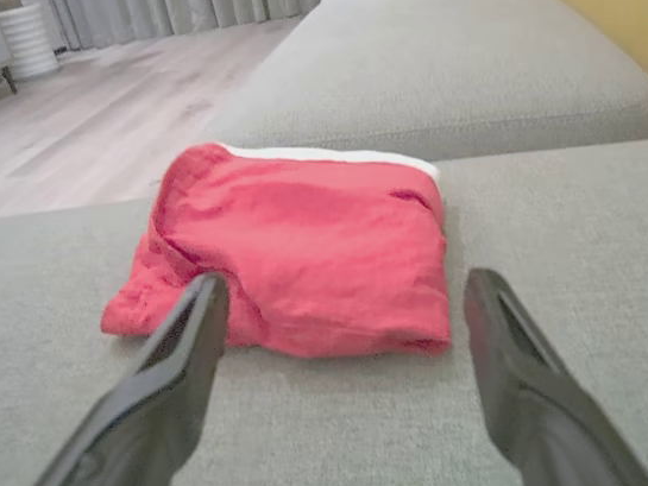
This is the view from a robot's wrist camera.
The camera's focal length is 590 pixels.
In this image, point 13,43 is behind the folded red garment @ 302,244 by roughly 282.5 cm.
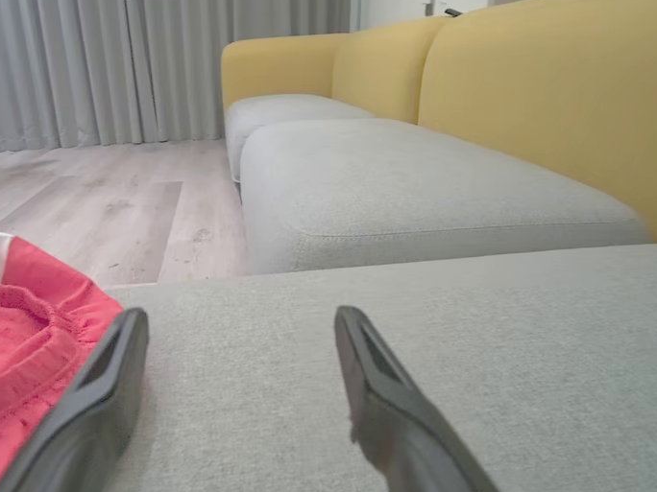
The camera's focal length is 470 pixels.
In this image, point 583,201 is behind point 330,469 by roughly 57.5 cm.
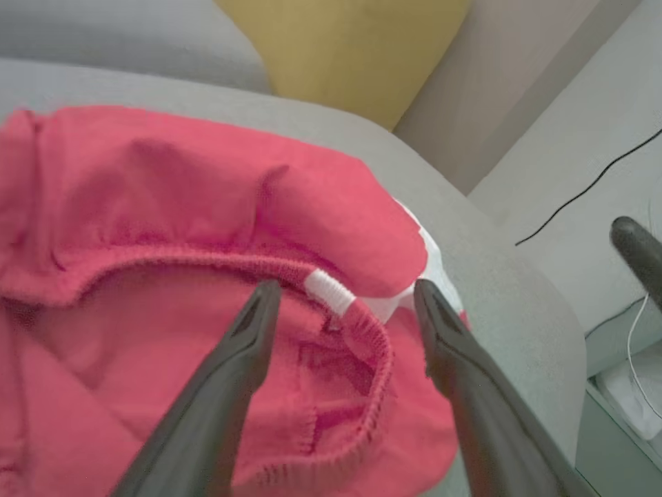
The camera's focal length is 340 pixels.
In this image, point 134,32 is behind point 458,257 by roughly 9.7 cm.
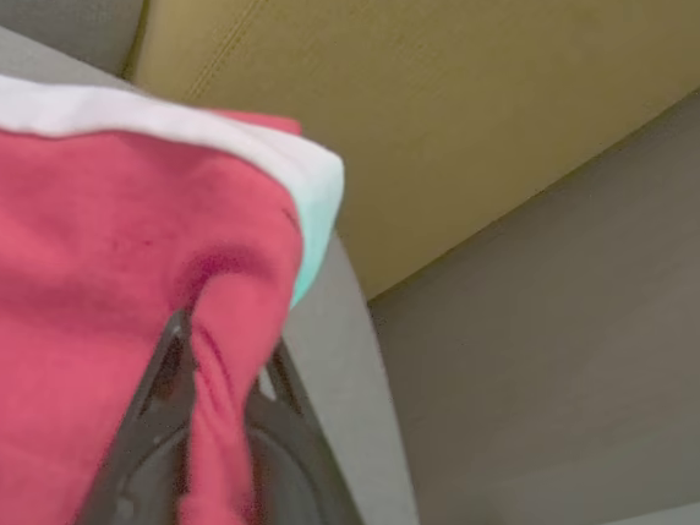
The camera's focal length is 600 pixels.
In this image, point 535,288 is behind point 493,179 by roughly 7.9 cm.
